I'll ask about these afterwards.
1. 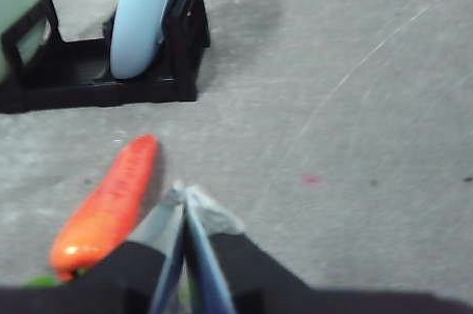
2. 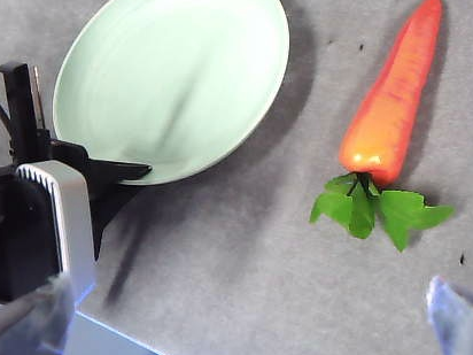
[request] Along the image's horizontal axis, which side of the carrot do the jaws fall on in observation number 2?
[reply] left
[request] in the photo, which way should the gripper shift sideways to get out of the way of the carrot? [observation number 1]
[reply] right
